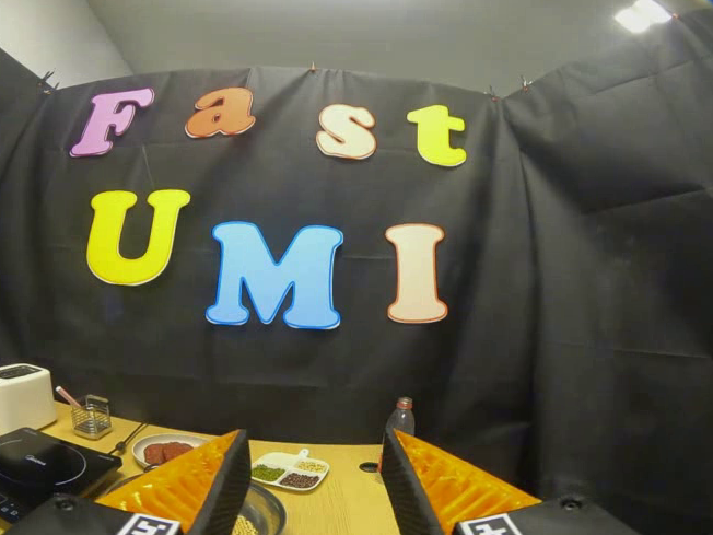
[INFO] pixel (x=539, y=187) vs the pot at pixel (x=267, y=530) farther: pixel (x=539, y=187)
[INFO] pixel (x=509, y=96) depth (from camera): 1060 millimetres
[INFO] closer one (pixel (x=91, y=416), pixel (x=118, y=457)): pixel (x=118, y=457)
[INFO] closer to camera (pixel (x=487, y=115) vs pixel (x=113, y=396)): pixel (x=113, y=396)
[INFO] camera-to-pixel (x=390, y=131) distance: 1051 millimetres
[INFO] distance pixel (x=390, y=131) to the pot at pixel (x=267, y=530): 1185 millimetres
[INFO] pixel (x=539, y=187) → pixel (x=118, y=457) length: 1273 millimetres
